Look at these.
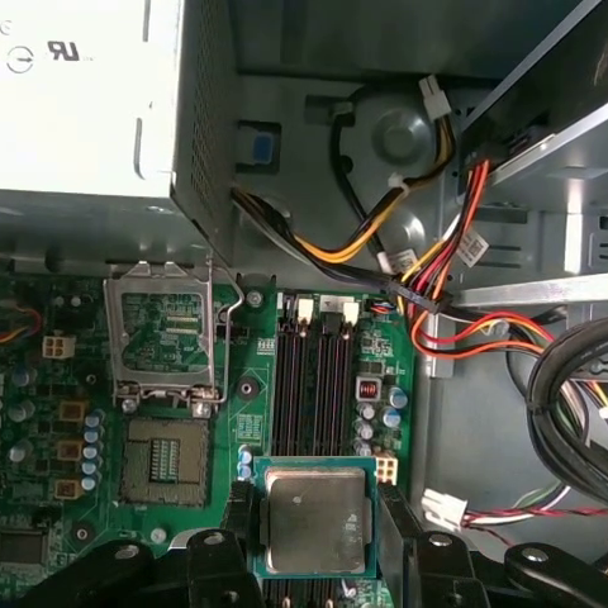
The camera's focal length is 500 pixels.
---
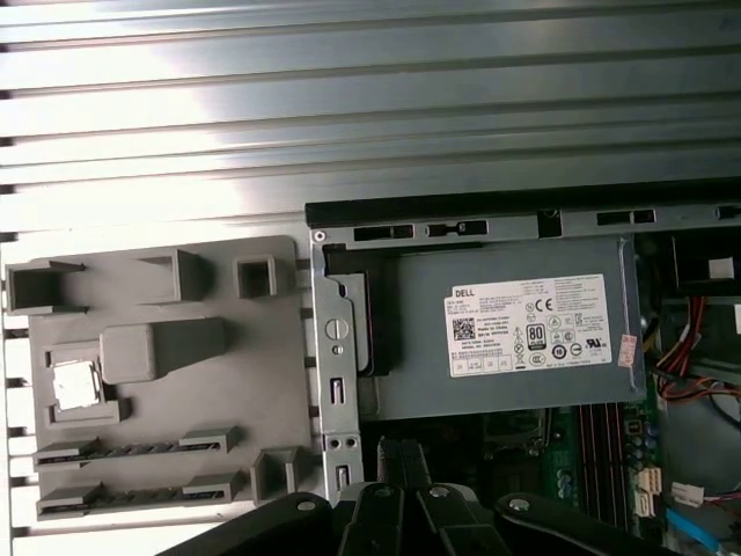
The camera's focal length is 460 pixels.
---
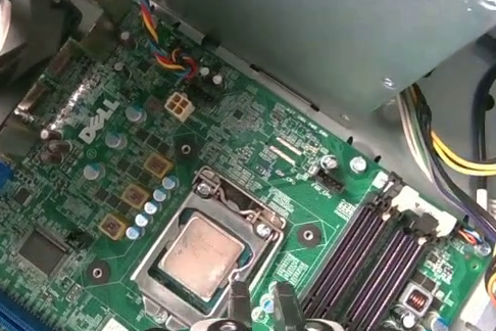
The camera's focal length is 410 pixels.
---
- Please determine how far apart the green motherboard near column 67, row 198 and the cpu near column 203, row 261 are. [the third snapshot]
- The distance separating the green motherboard near column 67, row 198 and the cpu near column 203, row 261 is roughly 0.076 m.
